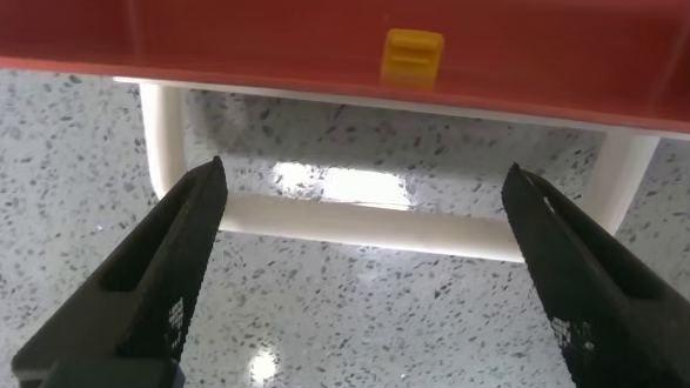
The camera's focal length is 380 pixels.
**Question:** How far is the spot at pixel <283, 294> from where the picture was taken in inches? Return JSON.
**Answer:** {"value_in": 7}

**Question:** farther from camera: the spot at pixel <142, 153> or the spot at pixel <689, 330>? Return JSON.
**Answer:** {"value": "spot at pixel <142, 153>"}

**Question:** Work out how far the spot at pixel <491, 289> is from the camera's viewpoint. (in inches) Return JSON.
**Answer:** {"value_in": 7}

**Question:** Along the viewing direction, how far away is the spot at pixel <47, 24> in inches? Return JSON.
**Answer:** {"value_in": 4}

**Question:** How far is it from the spot at pixel <491, 289> over to the spot at pixel <346, 274> in inches? Return JSON.
**Answer:** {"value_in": 3}

**Question:** what depth is the spot at pixel <37, 245> at
(in inches) Return JSON.
**Answer:** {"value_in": 7}

**Question:** how far the spot at pixel <142, 153> from the spot at pixel <47, 24>
(in inches) Return JSON.
**Answer:** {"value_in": 3}

